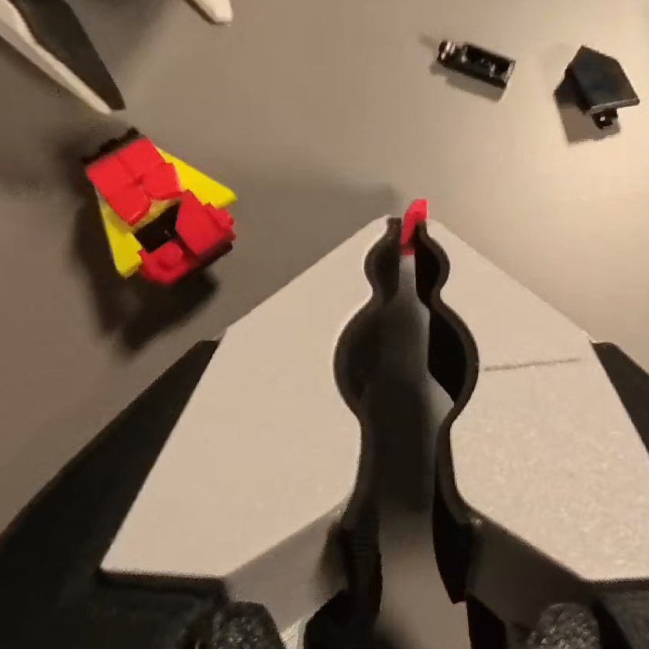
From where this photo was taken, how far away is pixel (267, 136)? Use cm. 17.2
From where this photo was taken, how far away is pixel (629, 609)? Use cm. 6.0
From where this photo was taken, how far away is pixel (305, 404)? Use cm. 8.7
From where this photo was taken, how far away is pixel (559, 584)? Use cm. 6.4
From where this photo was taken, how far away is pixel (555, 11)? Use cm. 17.3
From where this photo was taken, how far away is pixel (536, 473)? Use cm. 7.4
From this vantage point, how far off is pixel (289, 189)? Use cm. 16.7
